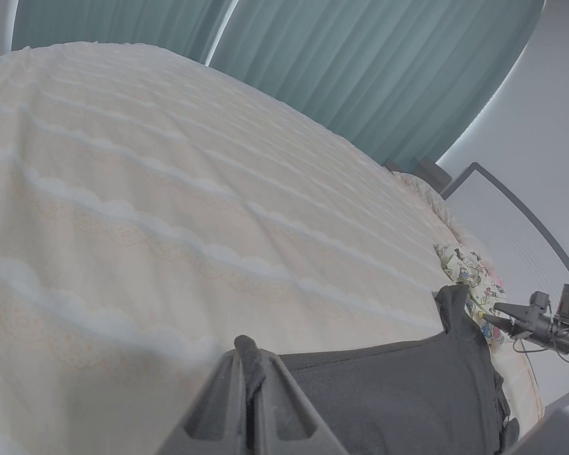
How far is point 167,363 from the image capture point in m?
0.089

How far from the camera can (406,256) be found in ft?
1.341

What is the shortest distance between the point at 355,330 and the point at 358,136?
5.202 feet

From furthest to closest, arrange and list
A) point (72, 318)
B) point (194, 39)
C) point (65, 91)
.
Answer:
1. point (194, 39)
2. point (65, 91)
3. point (72, 318)

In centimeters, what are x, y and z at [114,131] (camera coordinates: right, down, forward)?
(-17.9, -10.8, 18.7)

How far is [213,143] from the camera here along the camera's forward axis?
0.931 feet

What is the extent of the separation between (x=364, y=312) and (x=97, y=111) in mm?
382

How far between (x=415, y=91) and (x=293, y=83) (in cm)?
85.0

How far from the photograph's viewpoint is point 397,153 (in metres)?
1.639

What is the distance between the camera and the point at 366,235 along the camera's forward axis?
1.157 feet

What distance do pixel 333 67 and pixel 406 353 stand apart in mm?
1487

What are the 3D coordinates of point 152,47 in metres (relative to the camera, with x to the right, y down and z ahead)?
(-0.524, -0.783, 0.684)

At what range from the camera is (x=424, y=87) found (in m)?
1.280

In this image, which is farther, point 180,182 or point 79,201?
point 180,182

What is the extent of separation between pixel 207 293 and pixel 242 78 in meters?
1.409

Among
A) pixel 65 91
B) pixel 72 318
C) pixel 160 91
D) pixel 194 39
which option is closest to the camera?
pixel 72 318

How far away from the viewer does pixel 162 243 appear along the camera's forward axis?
0.136 meters

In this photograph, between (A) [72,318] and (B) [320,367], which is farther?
(B) [320,367]

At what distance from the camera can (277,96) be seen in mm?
1272

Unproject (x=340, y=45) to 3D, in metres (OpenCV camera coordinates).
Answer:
(0.367, -1.070, 1.105)

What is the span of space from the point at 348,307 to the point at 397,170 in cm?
168.5

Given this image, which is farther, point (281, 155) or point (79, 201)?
point (281, 155)

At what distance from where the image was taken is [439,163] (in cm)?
164.3
